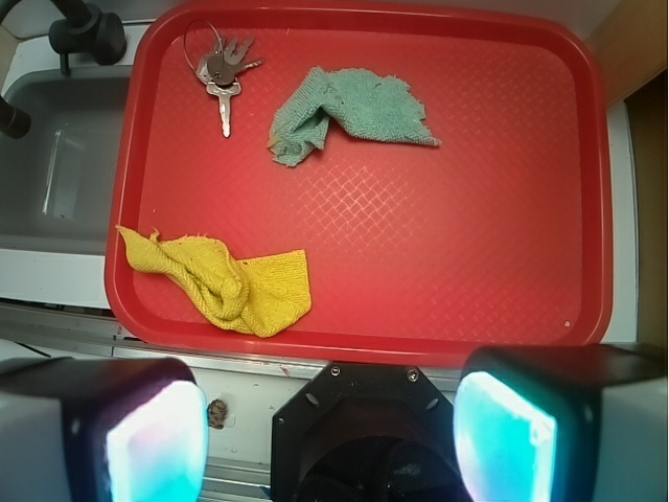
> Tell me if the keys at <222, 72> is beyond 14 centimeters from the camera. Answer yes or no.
Yes
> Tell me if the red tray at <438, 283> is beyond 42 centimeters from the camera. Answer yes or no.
No
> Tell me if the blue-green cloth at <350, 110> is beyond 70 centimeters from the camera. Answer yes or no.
No
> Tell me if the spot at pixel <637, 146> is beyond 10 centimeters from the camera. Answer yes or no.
Yes
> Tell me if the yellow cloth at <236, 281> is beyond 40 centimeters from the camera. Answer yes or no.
No
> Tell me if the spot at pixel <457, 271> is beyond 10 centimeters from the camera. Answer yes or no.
Yes
